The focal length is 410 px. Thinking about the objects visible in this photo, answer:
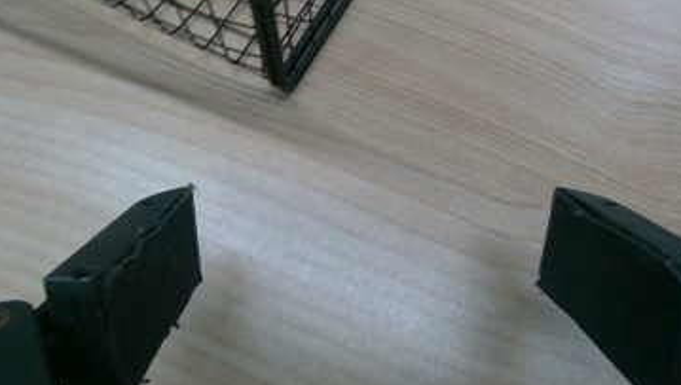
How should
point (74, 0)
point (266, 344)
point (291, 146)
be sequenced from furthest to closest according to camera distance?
point (74, 0)
point (291, 146)
point (266, 344)

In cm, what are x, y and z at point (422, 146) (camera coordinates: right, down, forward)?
(2.5, -1.4, 12.6)

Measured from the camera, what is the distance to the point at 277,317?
4.22 inches

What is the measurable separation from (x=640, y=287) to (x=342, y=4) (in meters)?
0.124

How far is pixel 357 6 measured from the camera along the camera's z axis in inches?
5.84

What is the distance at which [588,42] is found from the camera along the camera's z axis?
142mm

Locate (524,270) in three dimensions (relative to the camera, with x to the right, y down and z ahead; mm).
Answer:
(49, 21, 112)

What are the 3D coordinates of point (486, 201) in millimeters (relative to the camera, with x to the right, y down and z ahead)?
(42, 3, 119)

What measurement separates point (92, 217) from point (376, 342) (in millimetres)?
87

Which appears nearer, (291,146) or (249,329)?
(249,329)

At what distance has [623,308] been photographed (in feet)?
0.233

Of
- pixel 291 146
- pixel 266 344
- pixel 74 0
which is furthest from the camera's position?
pixel 74 0

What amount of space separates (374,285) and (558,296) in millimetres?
44

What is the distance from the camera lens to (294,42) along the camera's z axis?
0.142 meters

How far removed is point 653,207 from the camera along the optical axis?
0.390ft

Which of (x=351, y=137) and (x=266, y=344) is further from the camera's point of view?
(x=351, y=137)

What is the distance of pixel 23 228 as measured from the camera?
11.5cm

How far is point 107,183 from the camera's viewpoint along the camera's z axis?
12.1 centimetres

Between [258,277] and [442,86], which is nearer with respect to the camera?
[258,277]

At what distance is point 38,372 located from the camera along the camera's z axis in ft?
0.158

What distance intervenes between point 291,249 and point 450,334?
4.7 centimetres

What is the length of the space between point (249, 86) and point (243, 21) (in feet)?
0.092

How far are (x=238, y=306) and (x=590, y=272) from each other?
8.1 centimetres
